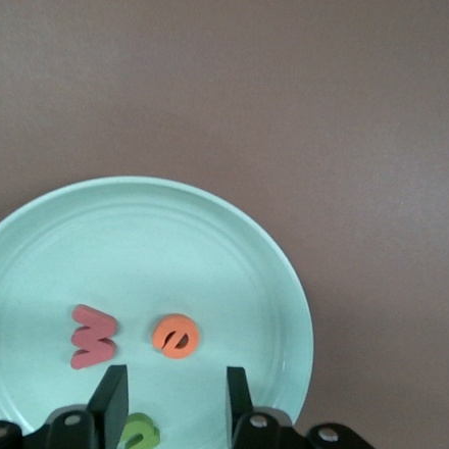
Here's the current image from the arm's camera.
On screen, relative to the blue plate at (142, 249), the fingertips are lower.
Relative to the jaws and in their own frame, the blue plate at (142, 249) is 2.3 cm to the left, 5.1 cm up and 6.4 cm forward.
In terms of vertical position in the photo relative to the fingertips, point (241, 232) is further up.
